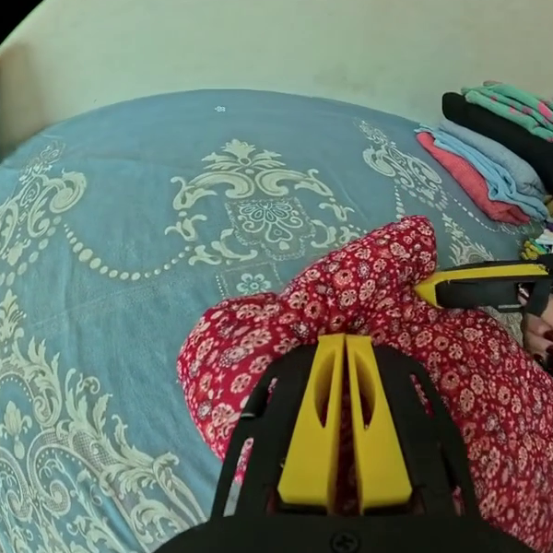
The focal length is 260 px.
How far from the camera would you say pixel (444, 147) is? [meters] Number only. 0.673
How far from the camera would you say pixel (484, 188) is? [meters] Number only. 0.575
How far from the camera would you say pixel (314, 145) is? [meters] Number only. 0.560
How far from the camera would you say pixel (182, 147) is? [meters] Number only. 0.472
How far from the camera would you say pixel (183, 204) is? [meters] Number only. 0.395
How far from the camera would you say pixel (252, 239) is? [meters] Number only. 0.378
